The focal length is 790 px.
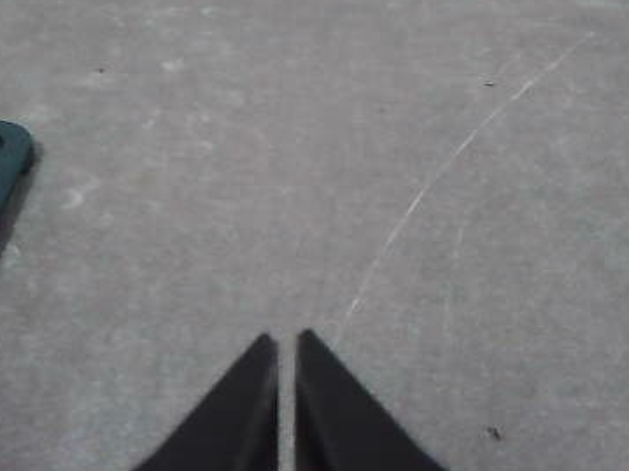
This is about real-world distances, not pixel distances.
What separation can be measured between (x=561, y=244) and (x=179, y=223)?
0.534 feet

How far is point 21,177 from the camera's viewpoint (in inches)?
13.78

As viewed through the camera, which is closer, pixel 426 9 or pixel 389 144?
pixel 389 144

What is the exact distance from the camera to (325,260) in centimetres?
32.2

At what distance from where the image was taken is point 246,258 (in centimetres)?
31.9

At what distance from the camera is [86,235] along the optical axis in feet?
1.058

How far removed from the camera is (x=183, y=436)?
9.1cm

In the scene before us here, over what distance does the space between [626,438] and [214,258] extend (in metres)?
0.159

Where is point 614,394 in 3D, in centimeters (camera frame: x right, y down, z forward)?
(10.1, 5.4, 27.9)

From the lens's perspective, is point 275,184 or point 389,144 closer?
point 275,184

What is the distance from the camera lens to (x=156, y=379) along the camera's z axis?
0.878 feet

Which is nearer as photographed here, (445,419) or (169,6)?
(445,419)

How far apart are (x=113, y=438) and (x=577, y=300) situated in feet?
0.595

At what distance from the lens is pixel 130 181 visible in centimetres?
35.5

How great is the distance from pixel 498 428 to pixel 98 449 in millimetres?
126

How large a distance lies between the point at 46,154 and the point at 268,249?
0.124 m

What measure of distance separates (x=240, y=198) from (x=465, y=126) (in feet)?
0.445

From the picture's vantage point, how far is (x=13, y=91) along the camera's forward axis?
409 mm

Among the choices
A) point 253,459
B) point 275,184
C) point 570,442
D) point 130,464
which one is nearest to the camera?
point 253,459

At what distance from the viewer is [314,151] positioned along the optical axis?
1.265 ft

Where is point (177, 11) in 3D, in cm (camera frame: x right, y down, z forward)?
(-9.0, -14.8, 50.9)

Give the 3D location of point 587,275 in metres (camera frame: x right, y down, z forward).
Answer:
(0.110, 0.016, 0.327)

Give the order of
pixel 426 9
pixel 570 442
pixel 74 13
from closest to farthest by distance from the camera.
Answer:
pixel 570 442
pixel 74 13
pixel 426 9
